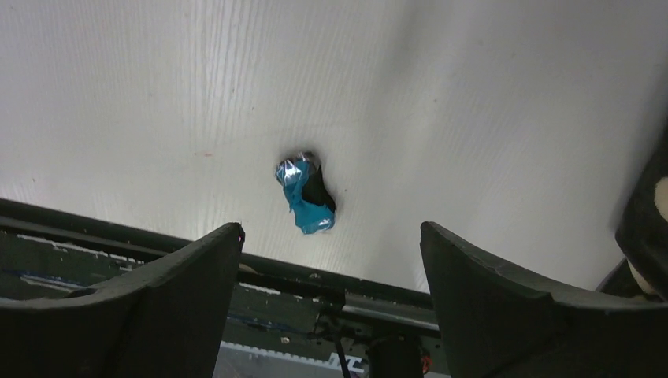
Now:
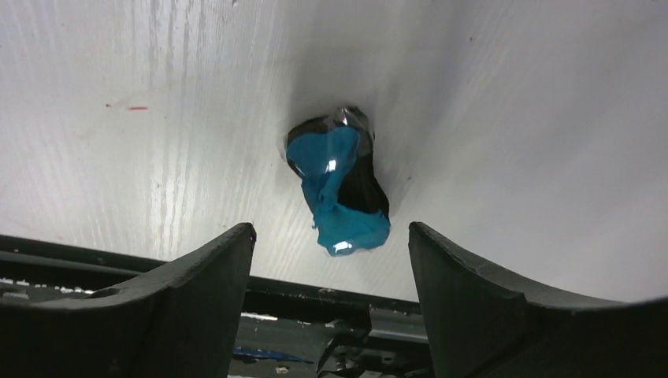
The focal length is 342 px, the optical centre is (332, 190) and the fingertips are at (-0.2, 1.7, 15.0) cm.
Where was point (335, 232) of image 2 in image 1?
[304, 218]
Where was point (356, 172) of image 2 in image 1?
[310, 182]
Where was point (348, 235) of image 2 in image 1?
[311, 220]
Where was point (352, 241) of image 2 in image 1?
[313, 224]
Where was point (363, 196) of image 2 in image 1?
[316, 196]
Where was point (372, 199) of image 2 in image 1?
[321, 197]
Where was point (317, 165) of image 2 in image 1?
[289, 179]
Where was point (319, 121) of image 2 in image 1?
[290, 158]
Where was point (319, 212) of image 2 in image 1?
[292, 204]
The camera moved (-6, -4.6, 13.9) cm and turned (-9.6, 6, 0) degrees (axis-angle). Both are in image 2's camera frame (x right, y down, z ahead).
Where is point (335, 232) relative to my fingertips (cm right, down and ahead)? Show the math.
Match in image 1: (304, 218)
Lens distortion: small
With the camera's turn undone = (304, 218) rotated by (9.6, -6, 0) degrees = (267, 160)
Parallax in y = 160 - 232 = -72 px
Pixels from centre = 160 - 190 = -30 px
Depth = (focal length * move down - pixels from centre * move ahead) / parallax = (342 * (-4.6) - (-30) * 13.9) / (-72) = (-1573.2 - (-417)) / (-72) = -1156.2 / (-72) = 16.1 cm
Right of the camera = (x - centre x) * depth / focal length = (335 - 332) * 16.1 / 342 = 0.1 cm
Down from the camera = (y - centre y) * depth / focal length = (232 - 190) * 16.1 / 342 = 2.0 cm
Offset = (right, down, depth) - fingertips = (0.1, 2.0, 16.1) - (-0.2, 1.7, 15.0) = (0.3, 0.3, 1.1) cm
Is that point where the fingertips would close? maybe
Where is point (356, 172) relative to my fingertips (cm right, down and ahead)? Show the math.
Match in image 1: (310, 182)
Lens distortion: small
With the camera's turn undone = (310, 182) rotated by (9.6, -6, 0) degrees = (273, 123)
Parallax in x = 273 - 356 = -83 px
Pixels from centre = 273 - 332 = -59 px
Depth = (focal length * move right - pixels from centre * move ahead) / parallax = (342 * (-6) - (-59) * 13.9) / (-83) = (-2052 - (-820.1)) / (-83) = -1231.9 / (-83) = 14.8 cm
Right of the camera = (x - centre x) * depth / focal length = (356 - 332) * 14.8 / 342 = 1.0 cm
Down from the camera = (y - centre y) * depth / focal length = (172 - 190) * 14.8 / 342 = -0.8 cm
Offset = (right, down, depth) - fingertips = (1.0, -0.8, 14.8) - (-0.2, 1.7, 15.0) = (1.2, -2.5, -0.2) cm
Is that point where the fingertips would close? no
